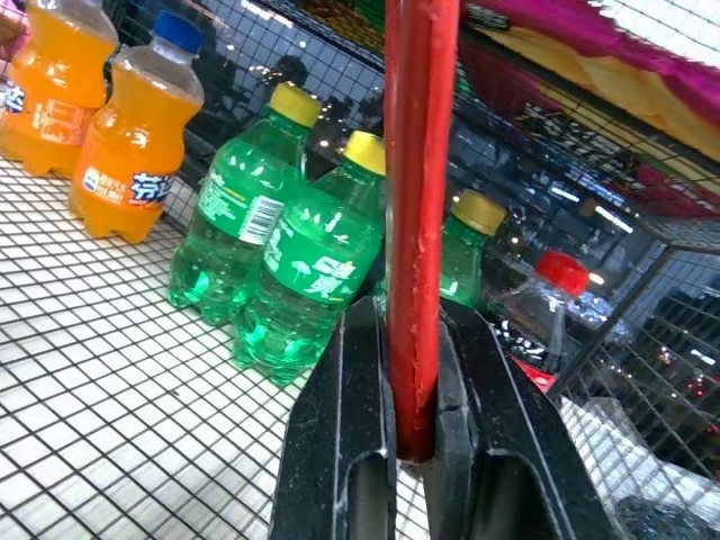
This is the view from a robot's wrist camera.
How far is the spot at pixel (132, 253) from where the picture was taken? Tell me briefly.
About 33 cm.

I need the actual distance from the red bottle opener at pixel (419, 214) to the spot at pixel (500, 379), not the on-screen one. Tell me briefly.
Somewhere around 3 cm.

distance from camera to the spot at pixel (240, 389)? Tell me briefly.
Approximately 26 cm.

Ranking the red bottle opener at pixel (419, 214) and the spot at pixel (326, 188) by distance from the camera, which comes out farther? Answer in a sentence.
The more distant is the spot at pixel (326, 188).

Calculate the distance from the spot at pixel (326, 188) to the spot at pixel (84, 500). Tell me briefly.
Roughly 18 cm.

Is the gap between the camera and the spot at pixel (683, 23) smaller than 6.7 cm?
No.

how much deeper in the frame is the spot at pixel (585, 134) than the spot at pixel (84, 500)
Tell me briefly.
Close to 5 cm.

